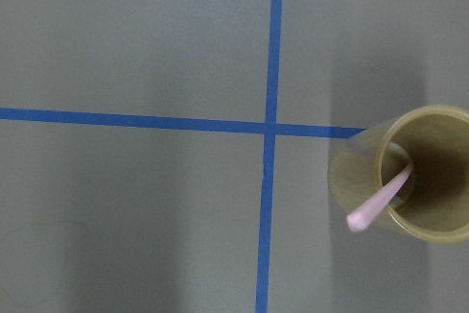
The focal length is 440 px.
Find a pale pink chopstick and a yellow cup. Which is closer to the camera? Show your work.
Pale pink chopstick: at (380, 201), depth ≈ 22.8 cm
Yellow cup: at (435, 174), depth ≈ 35.4 cm
Depths: 22.8 < 35.4
Closer: pale pink chopstick
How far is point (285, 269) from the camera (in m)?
0.38
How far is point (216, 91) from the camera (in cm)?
39.5
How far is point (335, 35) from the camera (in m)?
0.40
